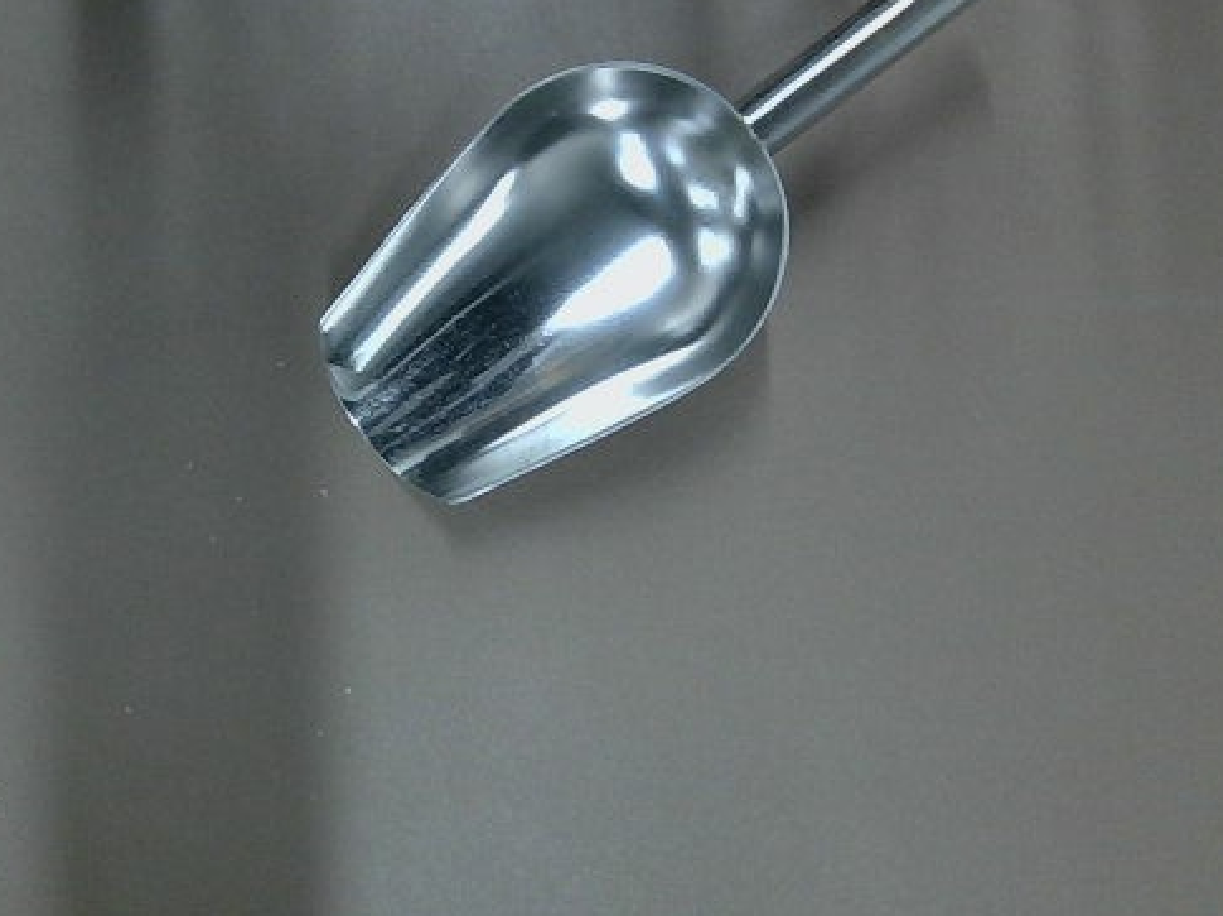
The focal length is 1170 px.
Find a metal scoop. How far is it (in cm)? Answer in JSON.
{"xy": [588, 263], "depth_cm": 34.7}
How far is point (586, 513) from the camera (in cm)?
37.0
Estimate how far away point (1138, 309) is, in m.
0.369
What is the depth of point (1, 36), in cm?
37.5
